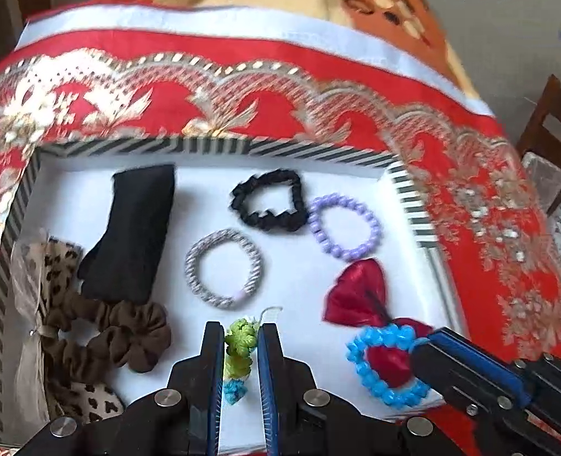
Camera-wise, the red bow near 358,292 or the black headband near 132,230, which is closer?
black headband
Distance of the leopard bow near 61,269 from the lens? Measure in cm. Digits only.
18.9
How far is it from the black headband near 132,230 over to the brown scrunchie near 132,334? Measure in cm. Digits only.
6.6
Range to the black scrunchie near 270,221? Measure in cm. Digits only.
25.9
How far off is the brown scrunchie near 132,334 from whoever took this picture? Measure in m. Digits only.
0.178
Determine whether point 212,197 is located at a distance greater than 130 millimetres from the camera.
yes
